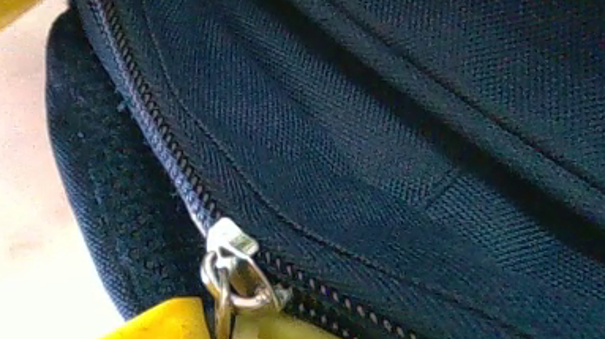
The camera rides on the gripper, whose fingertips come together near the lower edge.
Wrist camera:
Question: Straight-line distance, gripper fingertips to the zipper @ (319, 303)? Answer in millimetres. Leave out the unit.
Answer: 16

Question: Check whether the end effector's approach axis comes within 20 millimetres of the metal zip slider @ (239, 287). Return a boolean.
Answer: True

